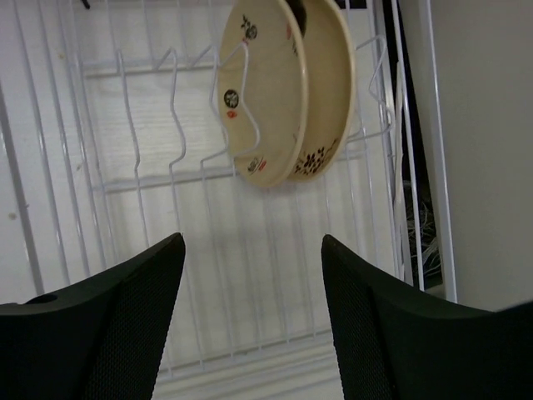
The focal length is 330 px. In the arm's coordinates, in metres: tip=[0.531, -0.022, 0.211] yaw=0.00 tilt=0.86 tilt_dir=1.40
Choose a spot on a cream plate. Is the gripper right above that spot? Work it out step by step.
Cream plate: pixel (265, 25)
Spot straight below the gripper: (225, 213)
Gap right in the picture ≈ 0.024 m
Gap up in the picture ≈ 0.150 m
Picture right, in the arm's axes = (cos(yaw), sin(yaw)) = (cos(0.00), sin(0.00)) = (1.000, 0.000)
Picture up, in the arm's axes = (-sin(yaw), cos(yaw)) = (0.000, 1.000)
Move = gap right × picture right + gap up × picture up = 0.024 × (1.000, 0.000) + 0.150 × (0.000, 1.000) = (0.024, 0.150) m
Target = tip + move = (0.531, -0.022) + (0.024, 0.150) = (0.555, 0.128) m
Length of the move = √(0.024² + 0.150²) = 0.152 m
Lined up (within 0.02 m)? 0.152 ≥ 0.02, so no
